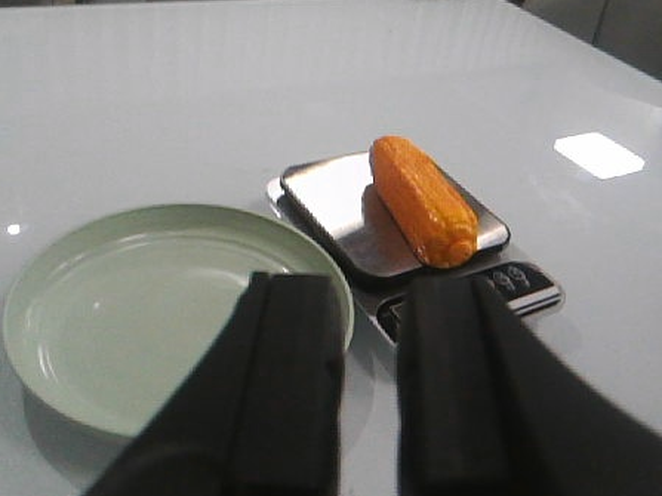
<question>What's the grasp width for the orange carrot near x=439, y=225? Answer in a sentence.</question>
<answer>The span of the orange carrot near x=439, y=225 from edge to edge is 46 mm.</answer>
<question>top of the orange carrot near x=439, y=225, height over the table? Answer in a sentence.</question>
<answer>Measured up from the table, the highest point of the orange carrot near x=439, y=225 is at 73 mm.</answer>
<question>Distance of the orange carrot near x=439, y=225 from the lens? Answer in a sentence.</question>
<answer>The orange carrot near x=439, y=225 has a depth from the camera of 472 mm.</answer>
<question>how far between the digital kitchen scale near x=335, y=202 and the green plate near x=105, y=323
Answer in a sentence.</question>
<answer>The green plate near x=105, y=323 lies at a distance from the digital kitchen scale near x=335, y=202 of about 177 mm.</answer>
